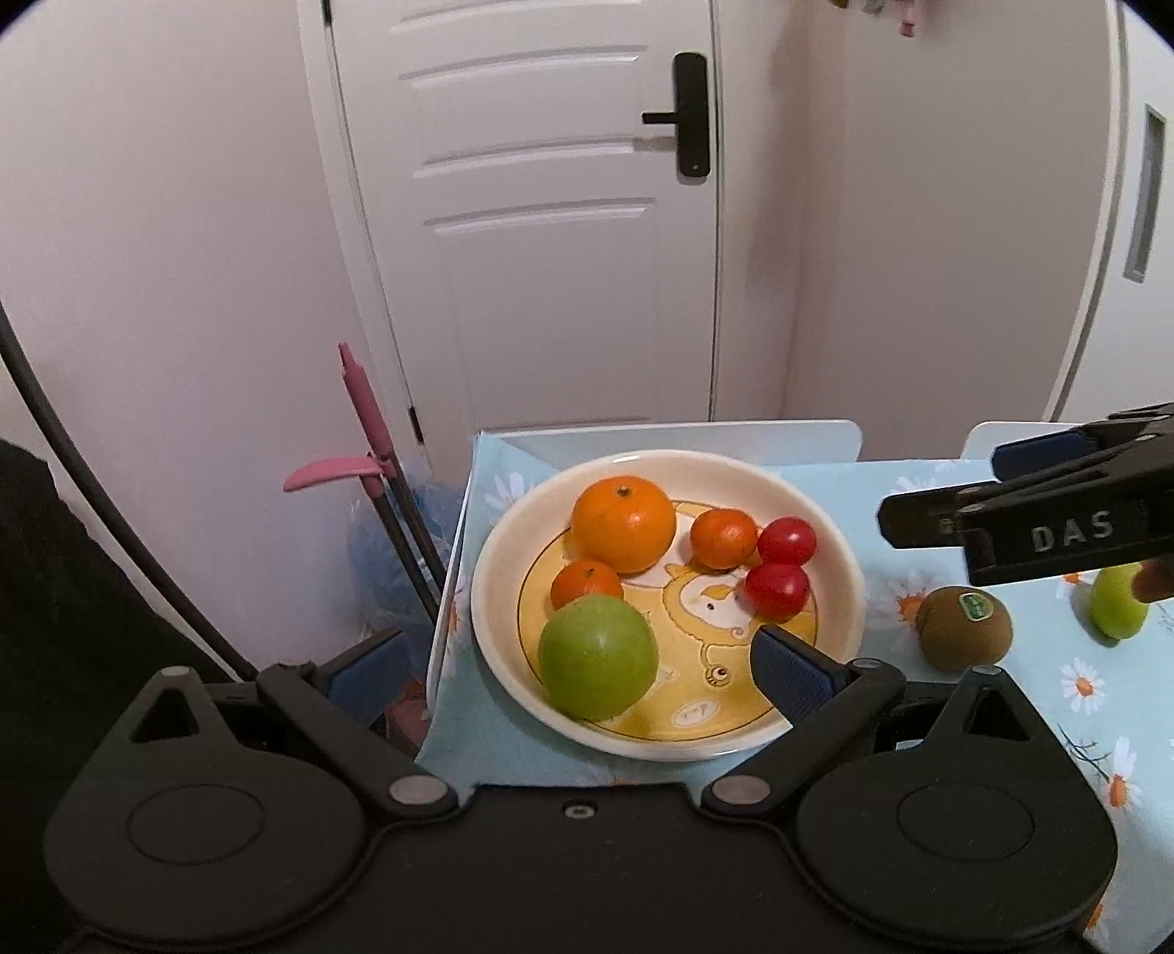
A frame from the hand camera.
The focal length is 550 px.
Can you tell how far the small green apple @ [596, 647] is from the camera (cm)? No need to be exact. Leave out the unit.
22
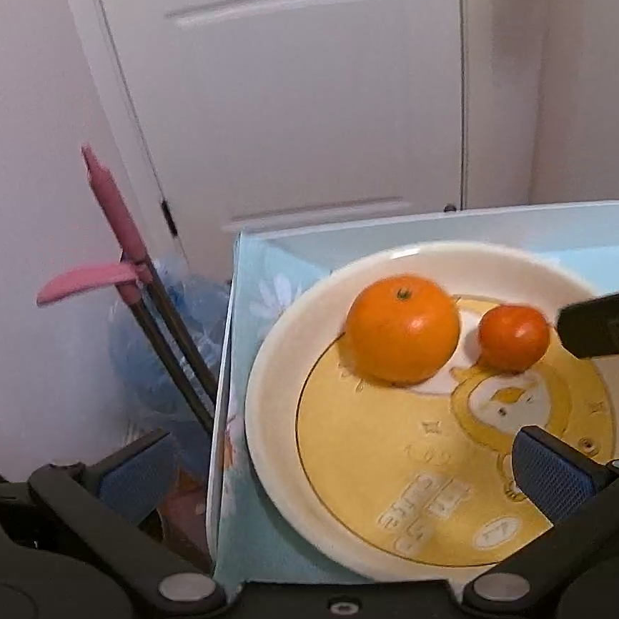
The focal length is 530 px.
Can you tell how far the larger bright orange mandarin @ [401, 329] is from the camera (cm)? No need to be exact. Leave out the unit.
25
